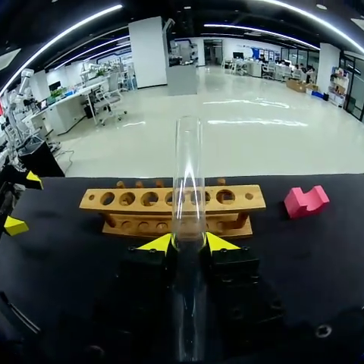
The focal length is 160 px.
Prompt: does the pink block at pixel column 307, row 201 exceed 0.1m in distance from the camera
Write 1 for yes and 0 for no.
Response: 1

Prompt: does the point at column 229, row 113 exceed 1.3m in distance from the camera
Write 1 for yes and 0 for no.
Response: 1

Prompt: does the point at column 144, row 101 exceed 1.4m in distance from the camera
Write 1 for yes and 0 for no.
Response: 1

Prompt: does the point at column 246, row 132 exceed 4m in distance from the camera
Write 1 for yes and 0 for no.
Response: 0

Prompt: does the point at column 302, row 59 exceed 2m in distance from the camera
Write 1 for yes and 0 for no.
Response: 1

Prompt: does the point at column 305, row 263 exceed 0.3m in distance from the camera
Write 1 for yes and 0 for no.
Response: 0

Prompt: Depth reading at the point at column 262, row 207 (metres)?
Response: approximately 0.16m

